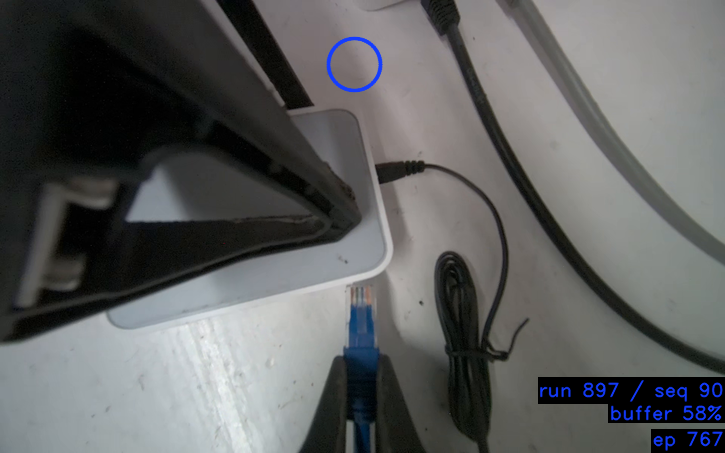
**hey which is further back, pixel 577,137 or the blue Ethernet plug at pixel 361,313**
Pixel 577,137

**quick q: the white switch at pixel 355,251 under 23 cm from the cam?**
Yes

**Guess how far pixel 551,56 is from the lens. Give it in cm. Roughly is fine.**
About 15 cm

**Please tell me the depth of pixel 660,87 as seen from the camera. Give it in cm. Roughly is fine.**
About 15 cm

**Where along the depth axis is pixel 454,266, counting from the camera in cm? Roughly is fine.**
About 11 cm

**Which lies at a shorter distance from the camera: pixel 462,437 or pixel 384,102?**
Pixel 462,437

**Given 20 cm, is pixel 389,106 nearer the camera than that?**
Yes

